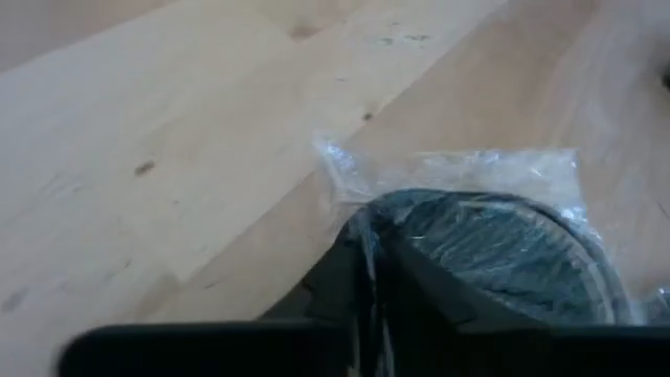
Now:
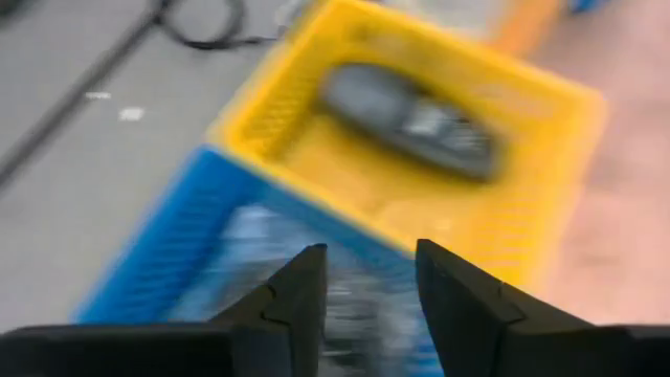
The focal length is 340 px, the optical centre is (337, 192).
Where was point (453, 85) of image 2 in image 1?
out of view
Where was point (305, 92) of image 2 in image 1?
out of view
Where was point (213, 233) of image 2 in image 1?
out of view
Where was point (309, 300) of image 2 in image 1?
on the gripper
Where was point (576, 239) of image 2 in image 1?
out of view
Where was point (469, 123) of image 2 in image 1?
out of view
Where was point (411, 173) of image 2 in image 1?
out of view
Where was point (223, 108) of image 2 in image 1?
out of view
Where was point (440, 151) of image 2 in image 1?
out of view
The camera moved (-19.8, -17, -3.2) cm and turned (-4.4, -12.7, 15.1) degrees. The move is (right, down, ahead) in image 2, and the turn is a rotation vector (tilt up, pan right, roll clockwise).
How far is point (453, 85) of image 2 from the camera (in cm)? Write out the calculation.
Same point in image 1: out of view, so can't triangulate
Depth ≈ 19.3 cm
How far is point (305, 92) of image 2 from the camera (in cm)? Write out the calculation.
Same point in image 1: out of view, so can't triangulate
Depth ≈ 19.9 cm
